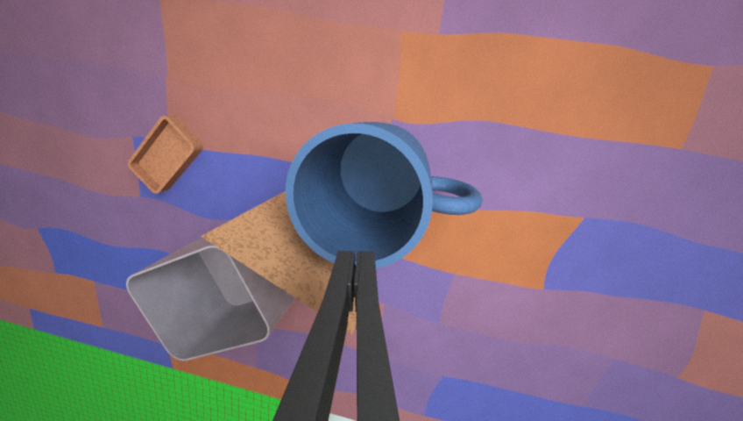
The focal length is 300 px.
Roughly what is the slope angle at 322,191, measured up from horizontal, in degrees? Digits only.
89
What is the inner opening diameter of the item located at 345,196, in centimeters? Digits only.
6.9
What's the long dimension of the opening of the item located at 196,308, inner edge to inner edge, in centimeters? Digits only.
9.5
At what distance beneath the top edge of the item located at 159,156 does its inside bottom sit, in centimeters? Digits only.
0.9
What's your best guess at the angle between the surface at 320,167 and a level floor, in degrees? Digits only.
89
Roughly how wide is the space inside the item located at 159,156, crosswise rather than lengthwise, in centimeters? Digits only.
3.1
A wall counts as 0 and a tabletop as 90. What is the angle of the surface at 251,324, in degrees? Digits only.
0
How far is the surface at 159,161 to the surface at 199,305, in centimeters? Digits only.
13.4
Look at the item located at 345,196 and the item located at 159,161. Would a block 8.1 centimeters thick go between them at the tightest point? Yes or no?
Yes.
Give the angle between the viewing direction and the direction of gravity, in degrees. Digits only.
20
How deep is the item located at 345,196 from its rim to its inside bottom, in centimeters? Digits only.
8.5
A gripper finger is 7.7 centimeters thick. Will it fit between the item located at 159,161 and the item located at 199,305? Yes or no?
No.
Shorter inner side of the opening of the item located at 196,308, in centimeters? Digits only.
7.5
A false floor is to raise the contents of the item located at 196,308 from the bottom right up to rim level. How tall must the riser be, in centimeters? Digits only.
7.1
